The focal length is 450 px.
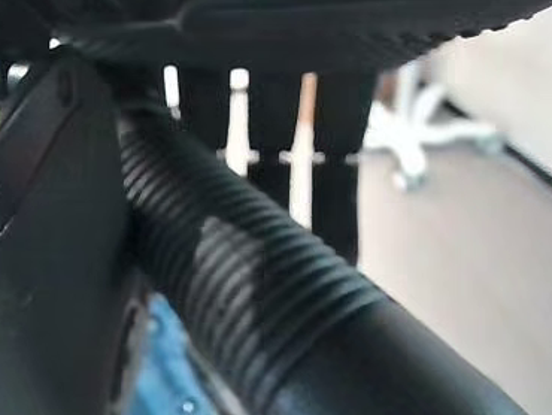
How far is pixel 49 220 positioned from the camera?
59mm

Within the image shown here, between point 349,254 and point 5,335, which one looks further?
point 349,254

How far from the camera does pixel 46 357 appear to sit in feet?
0.21

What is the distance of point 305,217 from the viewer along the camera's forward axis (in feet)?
0.41

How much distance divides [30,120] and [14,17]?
0.045ft

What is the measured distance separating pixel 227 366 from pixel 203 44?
4.9 centimetres

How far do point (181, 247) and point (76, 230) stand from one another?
18mm

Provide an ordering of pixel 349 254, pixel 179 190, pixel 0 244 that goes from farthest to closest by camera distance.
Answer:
pixel 349 254
pixel 179 190
pixel 0 244

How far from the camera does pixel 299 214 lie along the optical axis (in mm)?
125

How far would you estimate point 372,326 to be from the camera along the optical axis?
6.8 cm

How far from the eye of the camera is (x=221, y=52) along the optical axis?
2.76 inches

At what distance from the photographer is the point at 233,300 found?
68mm

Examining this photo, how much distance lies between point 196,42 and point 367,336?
0.162ft

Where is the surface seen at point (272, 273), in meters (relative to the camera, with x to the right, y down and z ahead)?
(-0.001, 0.010, 0.068)

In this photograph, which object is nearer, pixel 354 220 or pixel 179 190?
pixel 179 190

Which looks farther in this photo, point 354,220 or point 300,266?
point 354,220

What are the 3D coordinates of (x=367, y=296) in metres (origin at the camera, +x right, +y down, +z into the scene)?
(0.014, 0.014, 0.072)

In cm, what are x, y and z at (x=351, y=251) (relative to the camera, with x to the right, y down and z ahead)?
(2.1, 1.3, 13.4)

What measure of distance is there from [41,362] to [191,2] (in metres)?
0.06

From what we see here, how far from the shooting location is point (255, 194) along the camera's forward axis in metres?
0.08

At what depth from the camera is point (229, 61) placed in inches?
2.91

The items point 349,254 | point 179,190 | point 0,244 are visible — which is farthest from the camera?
point 349,254
